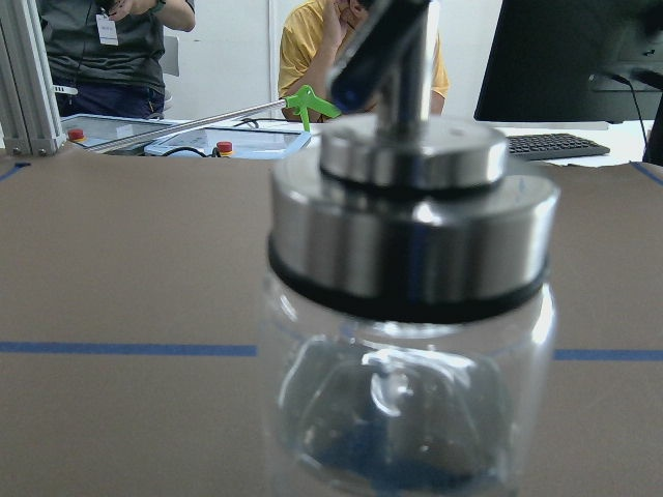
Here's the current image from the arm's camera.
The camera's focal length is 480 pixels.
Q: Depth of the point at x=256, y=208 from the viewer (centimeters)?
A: 49.7 centimeters or so.
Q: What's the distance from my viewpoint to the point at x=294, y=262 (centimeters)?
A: It's roughly 10.4 centimeters from the lens.
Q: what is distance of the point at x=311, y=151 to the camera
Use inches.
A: It's 4.2 inches away.
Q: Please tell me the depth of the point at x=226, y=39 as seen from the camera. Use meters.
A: I'd say 2.335 meters.
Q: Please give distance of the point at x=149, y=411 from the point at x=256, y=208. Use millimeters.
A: Roughly 279 millimeters.
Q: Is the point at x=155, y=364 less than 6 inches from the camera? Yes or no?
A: no
